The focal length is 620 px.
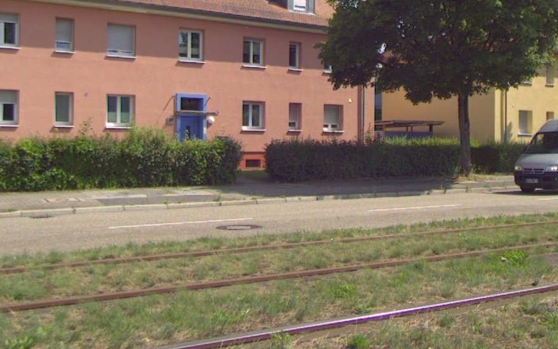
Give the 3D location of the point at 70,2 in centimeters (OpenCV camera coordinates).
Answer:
(-835, -663, 2463)

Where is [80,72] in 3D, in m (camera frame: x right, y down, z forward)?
(-8.01, -3.97, 25.00)

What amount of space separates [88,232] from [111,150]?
975 centimetres

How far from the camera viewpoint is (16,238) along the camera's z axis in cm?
936

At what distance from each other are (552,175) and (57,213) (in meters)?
15.0

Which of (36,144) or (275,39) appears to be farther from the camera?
(275,39)

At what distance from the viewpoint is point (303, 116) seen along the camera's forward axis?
3032 centimetres

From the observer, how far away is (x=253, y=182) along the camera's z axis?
65.0 feet

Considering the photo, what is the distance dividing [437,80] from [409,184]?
214 inches

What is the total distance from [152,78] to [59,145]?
28.2 feet

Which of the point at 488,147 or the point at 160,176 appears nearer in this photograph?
the point at 160,176

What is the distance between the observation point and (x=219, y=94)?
28032mm

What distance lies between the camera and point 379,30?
21.4 m

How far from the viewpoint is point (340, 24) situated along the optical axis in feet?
71.8

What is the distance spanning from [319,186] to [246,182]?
2.47m

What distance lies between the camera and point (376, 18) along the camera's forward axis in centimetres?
2038

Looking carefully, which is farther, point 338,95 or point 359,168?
point 338,95

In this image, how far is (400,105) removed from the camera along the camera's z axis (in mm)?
39682

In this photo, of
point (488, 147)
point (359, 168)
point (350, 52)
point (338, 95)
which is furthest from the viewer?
point (338, 95)

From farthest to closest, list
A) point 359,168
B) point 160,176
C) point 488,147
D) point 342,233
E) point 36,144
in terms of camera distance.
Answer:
point 488,147
point 359,168
point 160,176
point 36,144
point 342,233

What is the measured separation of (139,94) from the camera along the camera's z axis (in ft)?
86.0

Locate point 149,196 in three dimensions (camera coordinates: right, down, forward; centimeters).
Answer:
(-332, 54, 1606)

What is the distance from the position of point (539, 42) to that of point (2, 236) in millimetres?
20502
